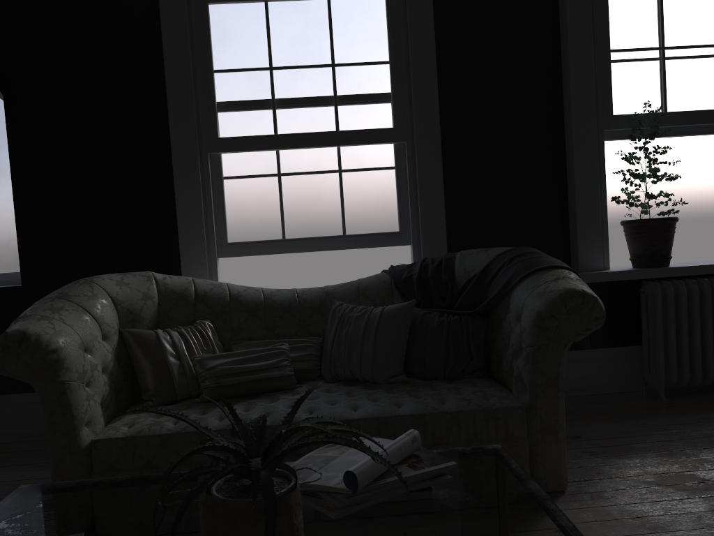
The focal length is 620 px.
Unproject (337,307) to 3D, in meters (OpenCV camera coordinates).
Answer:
(-0.12, 0.16, 3.62)

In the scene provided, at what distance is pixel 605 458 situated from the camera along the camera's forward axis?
325 centimetres

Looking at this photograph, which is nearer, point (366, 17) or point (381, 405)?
point (381, 405)

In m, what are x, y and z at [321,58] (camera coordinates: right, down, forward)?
(-0.25, -1.53, 4.26)

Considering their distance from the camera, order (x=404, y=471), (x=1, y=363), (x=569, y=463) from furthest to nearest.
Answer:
(x=569, y=463) → (x=1, y=363) → (x=404, y=471)

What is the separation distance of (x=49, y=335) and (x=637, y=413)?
137 inches

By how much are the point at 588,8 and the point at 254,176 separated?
8.52 feet

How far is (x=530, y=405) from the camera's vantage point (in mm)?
2857

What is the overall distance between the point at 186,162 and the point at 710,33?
3799 mm

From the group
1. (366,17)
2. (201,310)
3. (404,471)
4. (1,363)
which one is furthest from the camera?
(366,17)

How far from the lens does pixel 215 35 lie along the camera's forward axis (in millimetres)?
4209

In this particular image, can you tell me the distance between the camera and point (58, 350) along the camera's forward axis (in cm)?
276

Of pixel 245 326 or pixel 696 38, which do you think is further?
pixel 696 38

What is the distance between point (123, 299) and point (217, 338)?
1.82ft

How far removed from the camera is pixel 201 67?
4.19 metres

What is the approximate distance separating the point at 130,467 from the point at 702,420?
129 inches

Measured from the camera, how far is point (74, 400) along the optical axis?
2.76 metres

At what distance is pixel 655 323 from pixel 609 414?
2.39 feet

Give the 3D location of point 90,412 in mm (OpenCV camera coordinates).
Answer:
(-1231, 607, 2853)

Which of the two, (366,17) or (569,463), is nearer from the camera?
(569,463)

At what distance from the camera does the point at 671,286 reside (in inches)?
165

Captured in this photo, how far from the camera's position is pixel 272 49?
4.24 meters

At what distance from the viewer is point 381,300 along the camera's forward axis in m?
3.75
